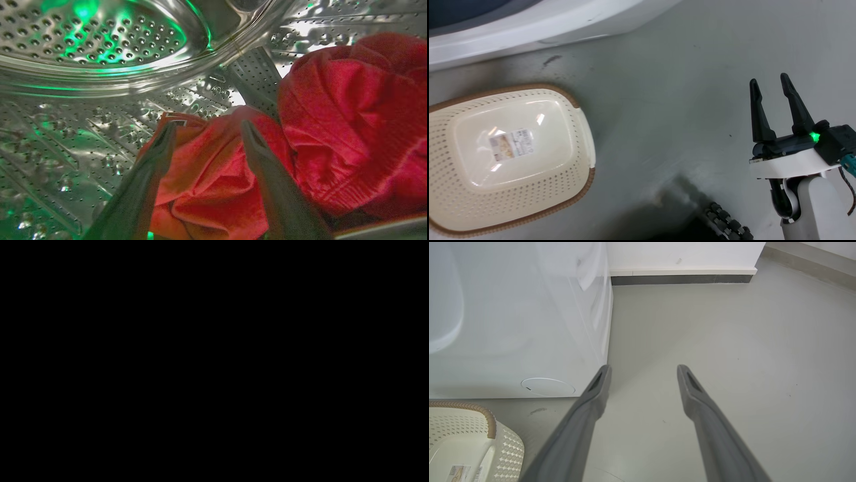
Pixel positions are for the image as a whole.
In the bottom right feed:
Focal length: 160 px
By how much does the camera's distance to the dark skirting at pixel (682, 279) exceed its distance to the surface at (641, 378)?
0.295 meters.
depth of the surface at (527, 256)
0.154 meters.
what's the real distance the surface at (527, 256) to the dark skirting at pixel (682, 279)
0.775 meters.
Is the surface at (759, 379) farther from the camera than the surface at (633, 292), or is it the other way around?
The surface at (633, 292).
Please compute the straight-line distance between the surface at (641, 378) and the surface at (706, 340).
0.284 meters.
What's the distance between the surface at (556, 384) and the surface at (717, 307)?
0.680 meters.
